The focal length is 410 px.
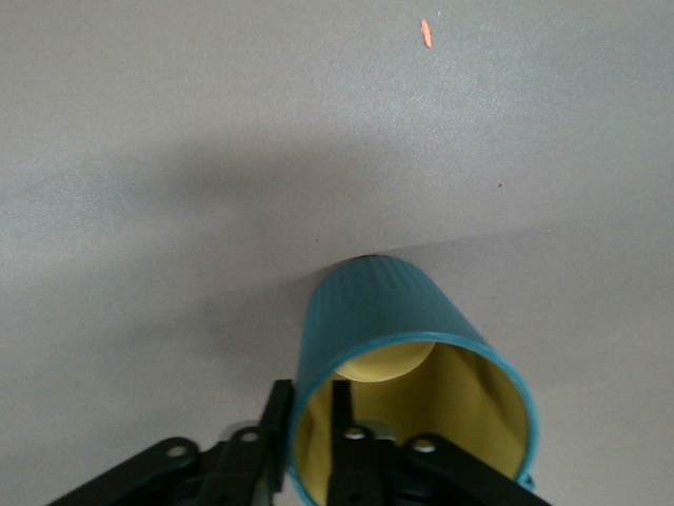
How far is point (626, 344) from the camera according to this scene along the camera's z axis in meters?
0.216

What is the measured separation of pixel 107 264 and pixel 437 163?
170 millimetres

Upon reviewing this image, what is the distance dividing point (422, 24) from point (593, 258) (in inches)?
5.51

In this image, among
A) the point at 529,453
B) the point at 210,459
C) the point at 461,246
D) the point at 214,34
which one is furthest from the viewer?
the point at 461,246

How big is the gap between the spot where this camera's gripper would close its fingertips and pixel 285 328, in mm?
56

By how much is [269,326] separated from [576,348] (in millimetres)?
164

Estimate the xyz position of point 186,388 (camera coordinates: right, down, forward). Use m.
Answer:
(-0.084, 0.073, 0.222)

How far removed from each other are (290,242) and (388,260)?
1.92 inches

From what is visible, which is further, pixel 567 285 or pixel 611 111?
pixel 567 285

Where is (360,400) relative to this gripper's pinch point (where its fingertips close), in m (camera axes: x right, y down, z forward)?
(0.022, 0.015, 0.046)

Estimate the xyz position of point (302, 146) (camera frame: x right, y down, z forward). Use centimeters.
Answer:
(-1.7, -5.0, 18.9)

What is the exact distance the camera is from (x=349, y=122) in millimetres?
187

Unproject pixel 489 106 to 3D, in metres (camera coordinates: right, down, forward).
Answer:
(0.068, -0.067, 0.185)

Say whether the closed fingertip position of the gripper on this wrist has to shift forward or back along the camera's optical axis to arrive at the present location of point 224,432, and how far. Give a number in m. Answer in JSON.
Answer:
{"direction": "forward", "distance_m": 0.046}

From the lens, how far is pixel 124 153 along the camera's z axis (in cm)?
19.0

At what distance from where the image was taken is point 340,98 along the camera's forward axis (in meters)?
0.184

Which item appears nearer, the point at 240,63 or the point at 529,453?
the point at 529,453

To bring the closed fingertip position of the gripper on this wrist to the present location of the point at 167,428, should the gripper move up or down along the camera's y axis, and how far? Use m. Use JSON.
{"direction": "down", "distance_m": 0.039}

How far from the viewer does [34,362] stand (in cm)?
21.8

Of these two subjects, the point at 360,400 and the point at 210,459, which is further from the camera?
the point at 360,400

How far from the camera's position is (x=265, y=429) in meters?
0.122

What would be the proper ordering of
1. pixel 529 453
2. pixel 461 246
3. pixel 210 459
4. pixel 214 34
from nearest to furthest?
pixel 210 459 < pixel 529 453 < pixel 214 34 < pixel 461 246

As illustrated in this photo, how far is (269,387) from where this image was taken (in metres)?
0.222

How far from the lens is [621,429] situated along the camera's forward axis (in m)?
0.229

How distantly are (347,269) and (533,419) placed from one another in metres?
0.099

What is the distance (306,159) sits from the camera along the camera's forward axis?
7.51 inches

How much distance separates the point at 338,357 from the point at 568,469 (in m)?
0.199
